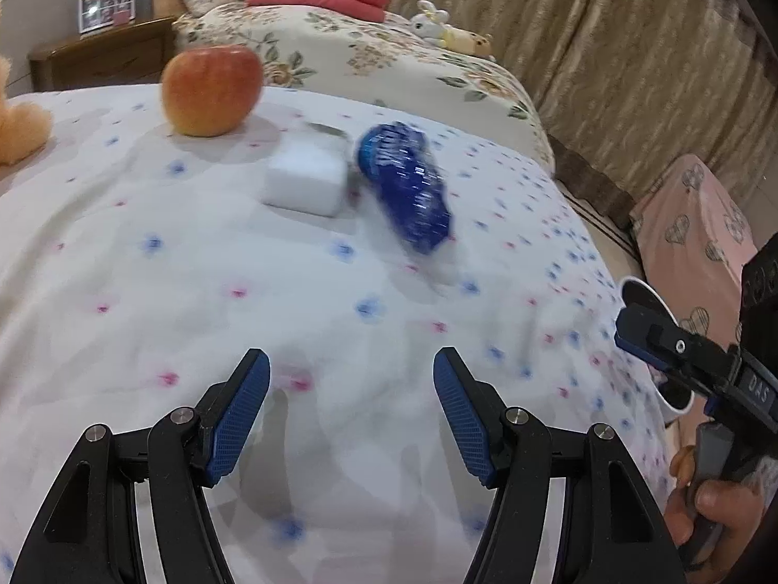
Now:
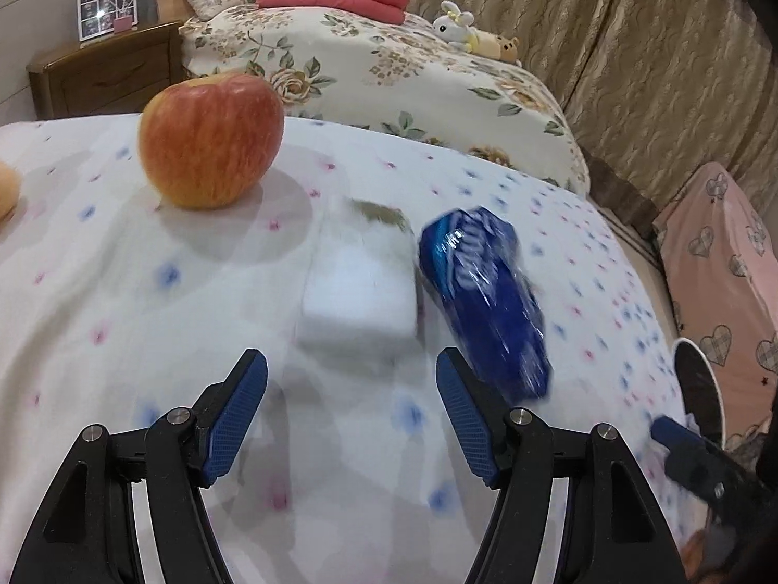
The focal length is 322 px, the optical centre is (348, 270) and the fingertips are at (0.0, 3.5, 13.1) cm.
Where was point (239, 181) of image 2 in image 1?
[232, 110]
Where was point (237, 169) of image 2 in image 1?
[231, 101]
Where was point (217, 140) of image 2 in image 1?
[219, 80]
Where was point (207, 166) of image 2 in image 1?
[211, 98]
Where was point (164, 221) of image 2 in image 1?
[174, 142]
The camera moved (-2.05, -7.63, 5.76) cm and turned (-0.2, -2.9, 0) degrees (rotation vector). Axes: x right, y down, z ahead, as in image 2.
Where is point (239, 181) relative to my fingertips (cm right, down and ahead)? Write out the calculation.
Same point in image 1: (232, 110)
Lens distortion: too large to triangulate
Estimated depth ≈ 16.4 cm
Right of the camera ≈ -5.9 cm
Down from the camera ≈ -4.9 cm
Offset = (right, down, depth) - fingertips = (-5.9, -4.9, 16.4) - (0.0, 3.5, 13.1) = (-5.9, -8.4, 3.3) cm
Would closing now pinch that exact spot? no
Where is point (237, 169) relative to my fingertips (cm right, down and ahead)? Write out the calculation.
Same point in image 1: (231, 101)
Lens distortion: too large to triangulate
Estimated depth ≈ 15.6 cm
Right of the camera ≈ -5.8 cm
Down from the camera ≈ -5.3 cm
Offset = (right, down, depth) - fingertips = (-5.8, -5.3, 15.6) - (0.0, 3.5, 13.1) = (-5.8, -8.8, 2.5) cm
Would closing now pinch that exact spot? no
